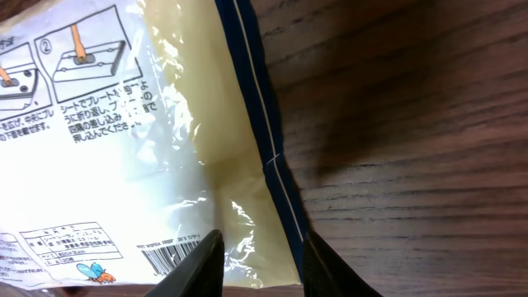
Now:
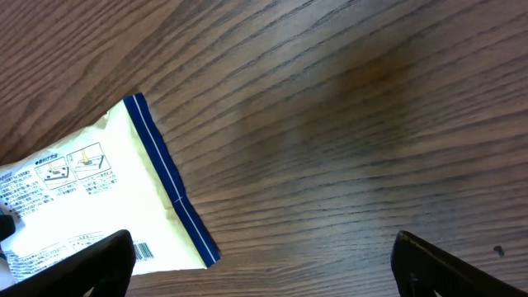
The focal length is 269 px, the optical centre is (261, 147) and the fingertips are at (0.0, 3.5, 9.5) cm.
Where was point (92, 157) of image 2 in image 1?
[97, 44]
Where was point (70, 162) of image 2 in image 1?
[43, 56]
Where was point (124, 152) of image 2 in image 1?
[179, 34]
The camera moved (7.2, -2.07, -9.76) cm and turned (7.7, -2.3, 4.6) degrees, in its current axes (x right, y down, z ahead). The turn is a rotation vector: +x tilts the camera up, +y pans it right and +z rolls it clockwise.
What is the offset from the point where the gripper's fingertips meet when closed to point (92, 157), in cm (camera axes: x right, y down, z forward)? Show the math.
Match in image 1: (97, 44)
Lens distortion: small
Without the rotation = (97, 44) rotated by (-7.7, 2.3, -4.6) degrees = (111, 97)
Disparity in y = 97 − 157 = -60 px
Pixels from centre = 97 − 147 = -50 px
Depth = (focal length × move down − pixels from centre × move ahead) / disparity = (269 × (-2.07) − (-50) × (-9.76)) / (-60) = (-556.83 − 488) / (-60) = -1044.83 / (-60) = 17.4 cm
Right of the camera = (x − centre x) × depth / focal length = (92 − 261) × 17.4 / 269 = -10.9 cm
Down from the camera = (y − centre y) × depth / focal length = (157 − 147) × 17.4 / 269 = 0.6 cm
Offset = (right, down, depth) − fingertips = (-10.9, 0.6, 17.4) − (0.0, 3.5, 9.5) = (-10.9, -2.9, 7.9) cm
Would the fingertips close on that exact spot? no
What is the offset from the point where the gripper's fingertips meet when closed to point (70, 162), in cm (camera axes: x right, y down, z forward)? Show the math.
Match in image 1: (43, 56)
Lens distortion: small
Without the rotation = (43, 56) rotated by (-7.7, 2.3, -4.6) degrees = (62, 113)
Disparity in y = 113 − 162 = -49 px
Pixels from centre = 113 − 147 = -34 px
Depth = (focal length × move down − pixels from centre × move ahead) / disparity = (269 × (-2.07) − (-34) × (-9.76)) / (-49) = (-556.83 − 331.84) / (-49) = -888.67 / (-49) = 18.1 cm
Right of the camera = (x − centre x) × depth / focal length = (70 − 261) × 18.1 / 269 = -12.9 cm
Down from the camera = (y − centre y) × depth / focal length = (162 − 147) × 18.1 / 269 = 1.0 cm
Offset = (right, down, depth) − fingertips = (-12.9, 1.0, 18.1) − (0.0, 3.5, 9.5) = (-12.9, -2.5, 8.6) cm
Would the fingertips close on that exact spot? no
